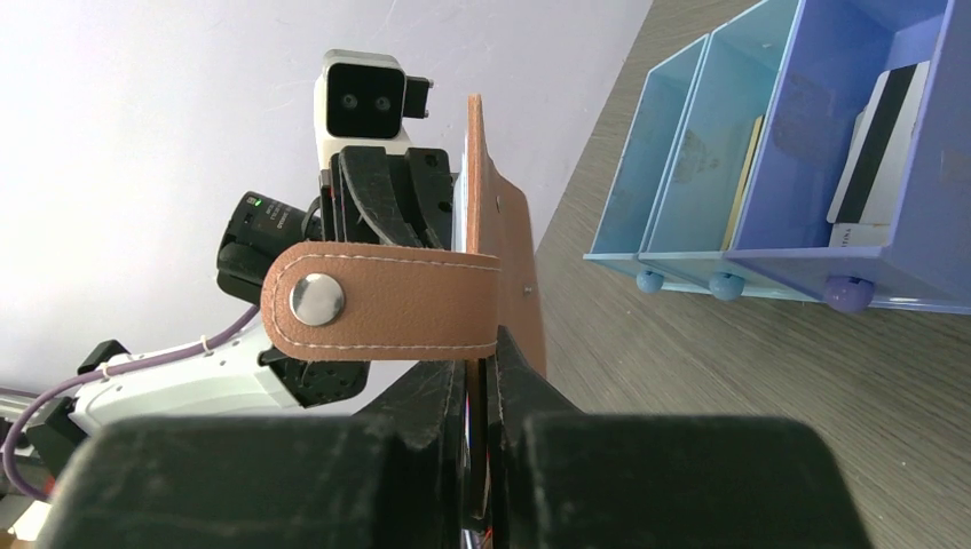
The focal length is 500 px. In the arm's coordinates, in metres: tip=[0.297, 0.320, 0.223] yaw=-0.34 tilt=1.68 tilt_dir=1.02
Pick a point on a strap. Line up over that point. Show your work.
Strap: pixel (389, 300)
Spot straight below the gripper: (917, 499)
Error right in the picture ≈ 0.036 m (measured parallel to the ground, though from here the point appears left of the landing spot)
Error up in the picture ≈ -0.044 m (measured parallel to the ground, though from here the point appears above the landing spot)
Picture right, in the arm's axes = (cos(yaw), sin(yaw)) = (cos(-0.34), sin(-0.34)) = (0.943, -0.333)
Picture up, in the arm's axes = (-sin(yaw), cos(yaw)) = (0.333, 0.943)
Move = error right * picture right + error up * picture up = 0.036 * (0.943, -0.333) + (-0.044) * (0.333, 0.943) = (0.019, -0.053) m
Target = tip + move = (0.297, 0.320) + (0.019, -0.053) = (0.316, 0.267) m
Length of the move = sqrt(0.019^2 + (-0.053)^2) = 0.056 m
Lined up before moving (within 0.02 m)? 0.056 >= 0.02, so no
